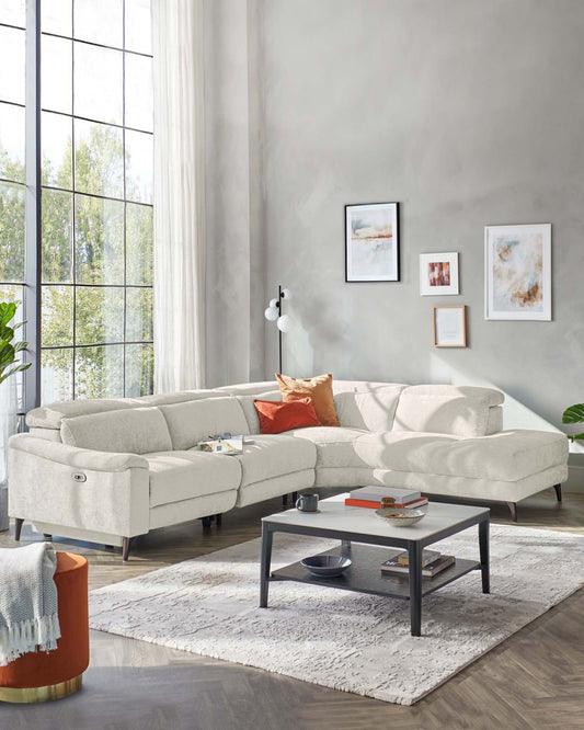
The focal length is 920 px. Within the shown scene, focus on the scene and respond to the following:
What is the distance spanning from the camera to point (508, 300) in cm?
754

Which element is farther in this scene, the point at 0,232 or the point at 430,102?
the point at 430,102

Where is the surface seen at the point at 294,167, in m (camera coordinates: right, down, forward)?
(0.02, -1.86, 8.64)

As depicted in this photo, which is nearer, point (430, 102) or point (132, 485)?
point (132, 485)

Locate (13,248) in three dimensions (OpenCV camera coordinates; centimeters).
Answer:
(-204, -86, 676)

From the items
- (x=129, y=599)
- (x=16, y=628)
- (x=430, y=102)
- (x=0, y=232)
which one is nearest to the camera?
(x=16, y=628)

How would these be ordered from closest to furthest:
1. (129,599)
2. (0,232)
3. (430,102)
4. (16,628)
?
(16,628) → (129,599) → (0,232) → (430,102)

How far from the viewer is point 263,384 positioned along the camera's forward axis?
308 inches

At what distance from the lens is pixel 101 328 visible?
7.73m

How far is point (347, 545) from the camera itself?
4871 millimetres

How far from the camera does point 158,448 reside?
6316 mm

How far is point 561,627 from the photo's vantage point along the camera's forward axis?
4.18 m

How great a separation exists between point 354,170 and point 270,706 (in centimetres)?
584

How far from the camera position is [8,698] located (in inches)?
133

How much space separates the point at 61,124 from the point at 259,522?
347cm

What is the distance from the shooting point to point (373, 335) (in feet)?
27.2

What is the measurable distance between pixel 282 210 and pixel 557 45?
9.30 ft

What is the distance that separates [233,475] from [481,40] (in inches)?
167

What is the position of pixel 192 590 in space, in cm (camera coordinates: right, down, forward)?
(-51, 116, 473)

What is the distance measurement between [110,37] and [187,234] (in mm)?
1791

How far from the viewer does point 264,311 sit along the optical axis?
8.92m

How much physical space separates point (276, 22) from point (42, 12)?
2.44 meters
